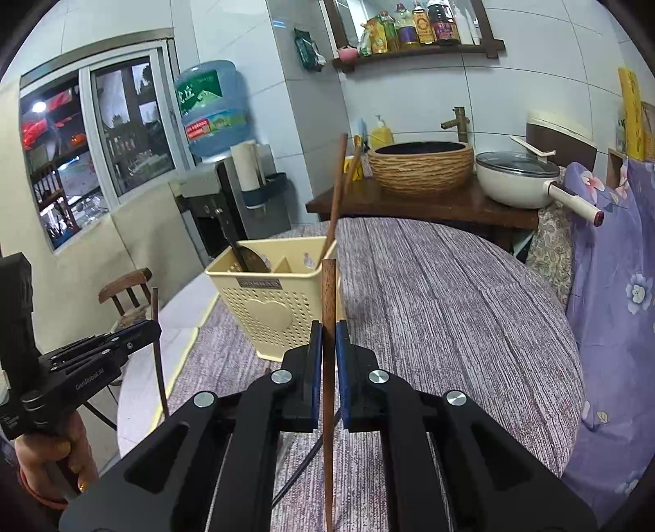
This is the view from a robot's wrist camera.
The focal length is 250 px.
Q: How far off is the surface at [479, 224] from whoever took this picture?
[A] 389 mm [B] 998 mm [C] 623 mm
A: [C]
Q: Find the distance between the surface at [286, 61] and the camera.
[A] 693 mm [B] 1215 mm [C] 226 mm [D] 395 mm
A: [A]
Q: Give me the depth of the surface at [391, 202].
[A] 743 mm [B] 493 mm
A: [A]
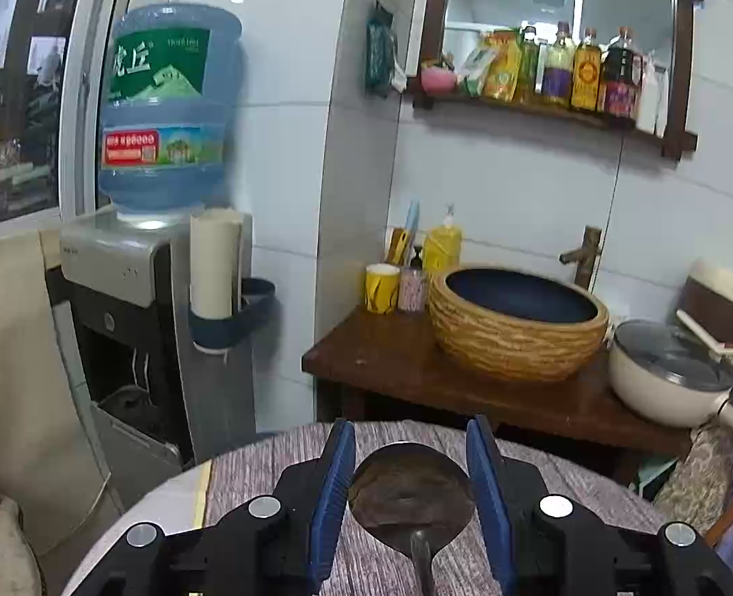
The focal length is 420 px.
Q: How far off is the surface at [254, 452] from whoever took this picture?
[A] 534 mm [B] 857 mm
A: [A]
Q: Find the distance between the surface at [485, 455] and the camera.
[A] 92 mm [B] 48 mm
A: [A]
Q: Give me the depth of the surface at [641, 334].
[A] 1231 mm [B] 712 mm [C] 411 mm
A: [B]
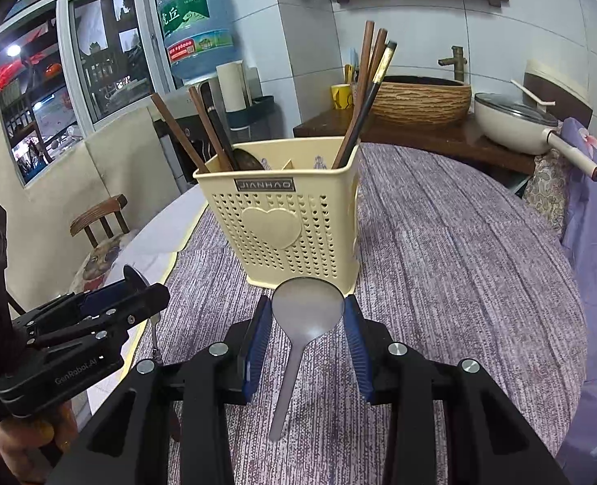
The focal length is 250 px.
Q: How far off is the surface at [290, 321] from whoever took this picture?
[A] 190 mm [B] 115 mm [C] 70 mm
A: [B]
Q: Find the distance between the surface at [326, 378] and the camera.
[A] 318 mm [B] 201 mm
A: [B]
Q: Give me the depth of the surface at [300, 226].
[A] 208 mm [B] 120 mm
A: [A]
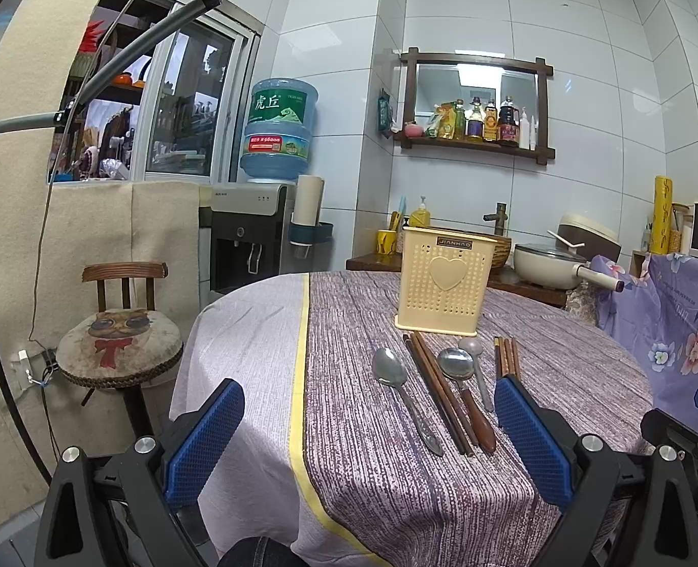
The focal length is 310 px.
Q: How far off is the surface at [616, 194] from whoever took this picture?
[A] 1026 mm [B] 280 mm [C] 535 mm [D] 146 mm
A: [A]
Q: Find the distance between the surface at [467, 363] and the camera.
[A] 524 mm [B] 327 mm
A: [B]
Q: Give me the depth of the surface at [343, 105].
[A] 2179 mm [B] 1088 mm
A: [B]
